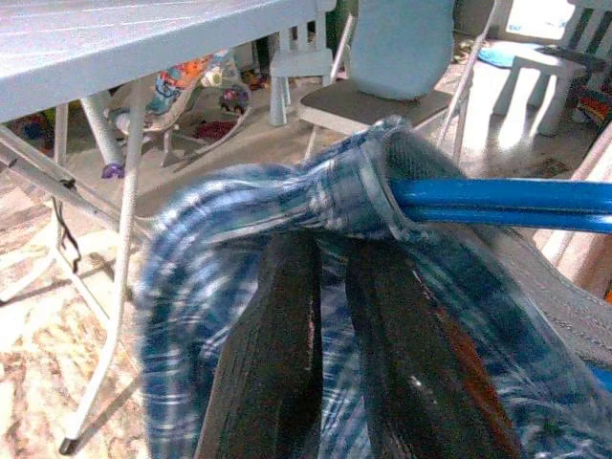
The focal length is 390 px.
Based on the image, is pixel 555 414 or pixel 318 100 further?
pixel 318 100

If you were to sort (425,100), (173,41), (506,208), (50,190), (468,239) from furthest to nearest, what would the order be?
(425,100) > (50,190) > (173,41) > (468,239) > (506,208)

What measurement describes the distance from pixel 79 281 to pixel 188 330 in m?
0.919

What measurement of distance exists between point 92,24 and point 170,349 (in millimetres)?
575

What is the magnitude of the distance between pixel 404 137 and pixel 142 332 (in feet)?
0.297

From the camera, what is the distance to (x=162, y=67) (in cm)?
48.4

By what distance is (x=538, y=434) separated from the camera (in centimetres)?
10.3

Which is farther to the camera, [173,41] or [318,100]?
[318,100]

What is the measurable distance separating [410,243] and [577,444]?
0.233 ft

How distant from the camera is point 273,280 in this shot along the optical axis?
0.072 metres

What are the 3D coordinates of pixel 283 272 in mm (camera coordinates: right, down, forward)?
(-5, 8, 74)

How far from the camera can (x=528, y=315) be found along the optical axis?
3.63 inches

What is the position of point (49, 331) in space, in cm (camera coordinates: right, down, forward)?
(-62.6, 24.5, 93.1)

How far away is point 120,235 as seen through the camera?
72.3 centimetres

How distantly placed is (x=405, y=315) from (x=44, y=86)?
47.8 cm

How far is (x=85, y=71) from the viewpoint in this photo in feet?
1.395

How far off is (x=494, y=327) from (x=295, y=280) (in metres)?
0.056

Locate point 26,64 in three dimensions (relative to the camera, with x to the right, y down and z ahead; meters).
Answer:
(-0.296, -0.174, 0.404)

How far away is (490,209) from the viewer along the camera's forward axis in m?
0.071

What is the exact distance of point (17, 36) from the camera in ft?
1.611

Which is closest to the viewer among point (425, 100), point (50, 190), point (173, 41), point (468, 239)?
point (468, 239)

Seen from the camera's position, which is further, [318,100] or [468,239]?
[318,100]

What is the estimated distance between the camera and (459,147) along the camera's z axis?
110.4 cm
